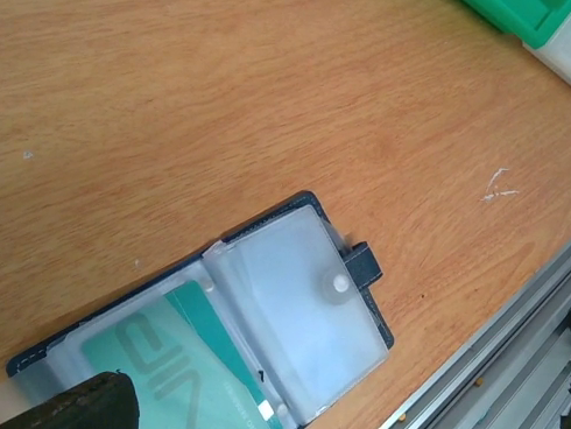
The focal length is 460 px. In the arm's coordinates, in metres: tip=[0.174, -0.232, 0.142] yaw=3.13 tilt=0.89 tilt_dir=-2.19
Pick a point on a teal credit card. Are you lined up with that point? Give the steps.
Teal credit card: at (211, 423)
Where the gripper would land if lowered straight down: (183, 373)
Offset right in the image ≈ 0.014 m
Offset up in the image ≈ -0.022 m
Image right, in the arm's axes = (cos(yaw), sin(yaw)) = (cos(3.13), sin(3.13)) = (-1.000, 0.012)
Image up, in the arm's axes = (-sin(yaw), cos(yaw)) = (-0.012, -1.000)
Move = offset right · image right + offset up · image up = 0.014 · (-1.000, 0.012) + (-0.022) · (-0.012, -1.000) = (-0.014, 0.022) m
New position = tip + move = (0.174, -0.232) + (-0.014, 0.022) = (0.160, -0.210) m
Length of the move = √((-0.014)² + 0.022²) = 0.026 m
Lined up (within 0.02 m)? 0.026 ≥ 0.02, so no
